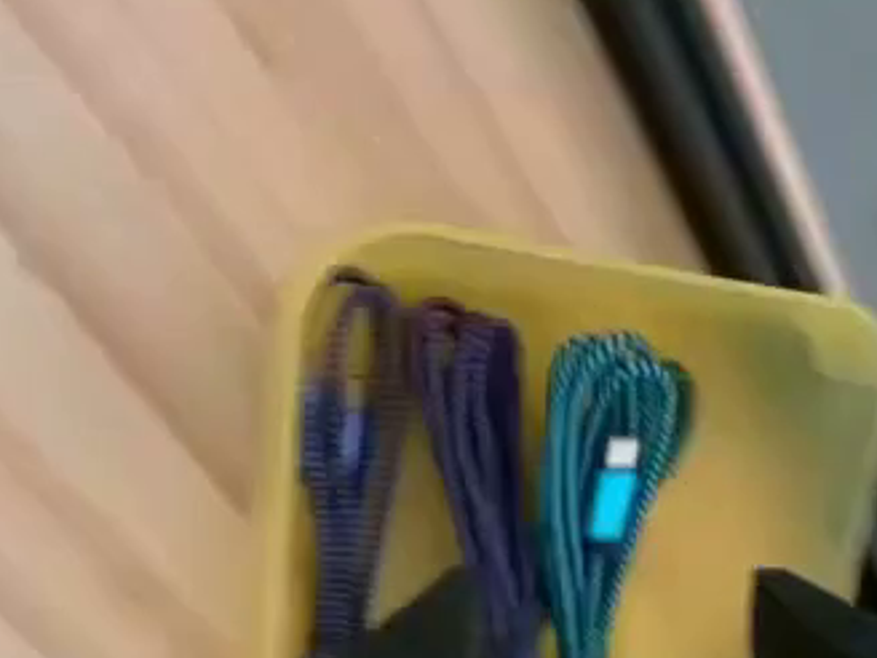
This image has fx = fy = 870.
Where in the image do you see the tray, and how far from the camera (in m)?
<768, 423>, 0.214 m

